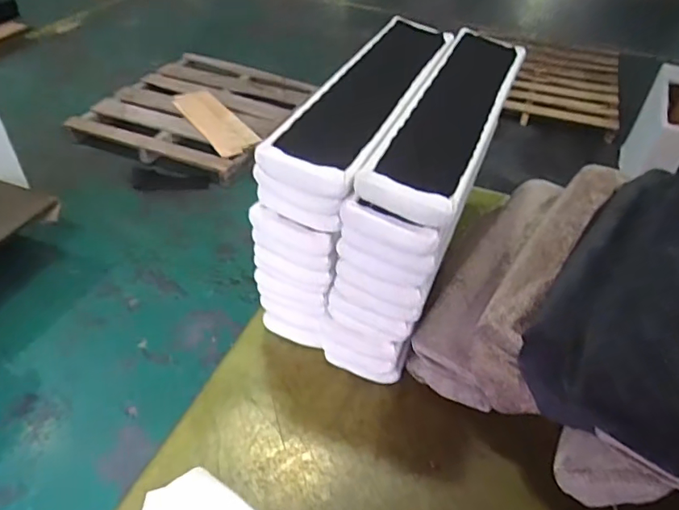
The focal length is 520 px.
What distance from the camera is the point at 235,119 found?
8.127ft

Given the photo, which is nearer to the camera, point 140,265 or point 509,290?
point 509,290

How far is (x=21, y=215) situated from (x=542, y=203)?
1.85 metres

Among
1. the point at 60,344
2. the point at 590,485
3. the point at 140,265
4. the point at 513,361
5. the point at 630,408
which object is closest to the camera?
the point at 630,408

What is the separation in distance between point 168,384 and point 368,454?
1141 mm

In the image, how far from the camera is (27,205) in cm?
198.6

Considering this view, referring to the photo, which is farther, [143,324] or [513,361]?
[143,324]

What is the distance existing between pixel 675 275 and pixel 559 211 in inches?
13.67

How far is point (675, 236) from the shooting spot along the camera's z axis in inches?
25.95

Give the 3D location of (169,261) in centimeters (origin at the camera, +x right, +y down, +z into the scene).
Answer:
(-69.3, 2.8, 213.5)

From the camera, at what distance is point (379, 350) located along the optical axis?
2.651ft

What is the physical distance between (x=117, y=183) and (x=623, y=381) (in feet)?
7.93

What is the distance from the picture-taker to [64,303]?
197.7cm

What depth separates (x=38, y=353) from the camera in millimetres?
1816

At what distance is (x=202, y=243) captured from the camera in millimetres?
2190

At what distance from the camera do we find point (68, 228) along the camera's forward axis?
7.328 ft

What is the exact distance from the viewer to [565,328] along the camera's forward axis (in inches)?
23.74

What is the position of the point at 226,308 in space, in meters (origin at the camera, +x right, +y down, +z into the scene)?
(-0.422, 0.200, 1.947)

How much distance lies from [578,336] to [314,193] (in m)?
0.35

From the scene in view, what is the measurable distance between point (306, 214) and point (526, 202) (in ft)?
1.78

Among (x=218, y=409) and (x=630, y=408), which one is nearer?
(x=630, y=408)

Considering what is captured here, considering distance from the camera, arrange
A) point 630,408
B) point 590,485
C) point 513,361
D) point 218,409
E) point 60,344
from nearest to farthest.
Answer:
point 630,408, point 590,485, point 513,361, point 218,409, point 60,344

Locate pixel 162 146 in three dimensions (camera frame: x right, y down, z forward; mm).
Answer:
(-875, -536, 2583)
